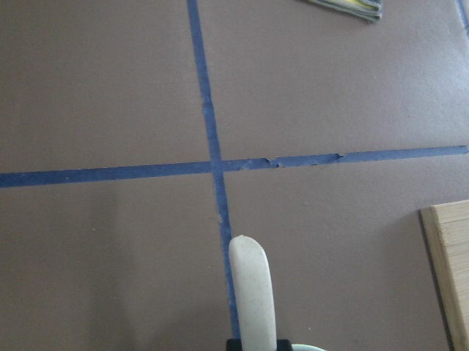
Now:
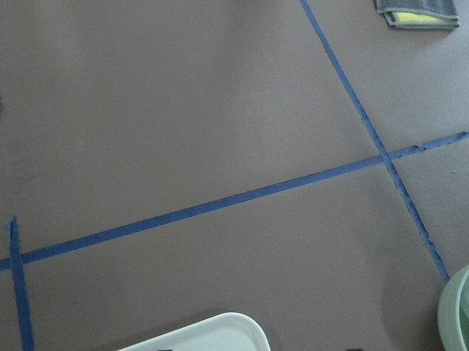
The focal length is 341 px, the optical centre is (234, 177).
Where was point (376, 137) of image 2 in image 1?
[213, 136]
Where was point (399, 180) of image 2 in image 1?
[224, 200]
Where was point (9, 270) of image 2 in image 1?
out of view
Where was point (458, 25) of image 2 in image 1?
[378, 18]
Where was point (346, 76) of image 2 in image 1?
[202, 42]
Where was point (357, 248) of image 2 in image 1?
[121, 288]
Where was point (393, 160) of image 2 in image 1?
[225, 172]
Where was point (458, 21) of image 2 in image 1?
[379, 12]
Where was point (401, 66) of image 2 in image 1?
[286, 49]
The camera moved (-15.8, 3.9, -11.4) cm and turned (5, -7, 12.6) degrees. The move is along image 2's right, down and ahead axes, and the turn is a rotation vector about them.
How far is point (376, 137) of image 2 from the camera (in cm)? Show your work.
Same point in image 1: (213, 136)
Lens distortion: small
With the camera's turn undone = (213, 136) rotated by (-5, 7, -12.6) degrees = (249, 167)
Parallax in x = 249 - 376 = -127 px
Pixels from centre = 249 - 234 = 15 px
Depth = (focal length * move right - pixels from centre * move ahead) / parallax = (341 * (-15.8) - 15 * (-11.4)) / (-127) = (-5387.8 - (-171)) / (-127) = -5216.8 / (-127) = 41.1 cm
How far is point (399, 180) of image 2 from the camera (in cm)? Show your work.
Same point in image 1: (224, 200)
Lens distortion: small
With the camera's turn undone = (224, 200) rotated by (-5, 7, -12.6) degrees = (274, 227)
Parallax in x = 274 - 399 = -125 px
Pixels from centre = 274 - 234 = 40 px
Depth = (focal length * move right - pixels from centre * move ahead) / parallax = (341 * (-15.8) - 40 * (-11.4)) / (-125) = (-5387.8 - (-456)) / (-125) = -4931.8 / (-125) = 39.5 cm
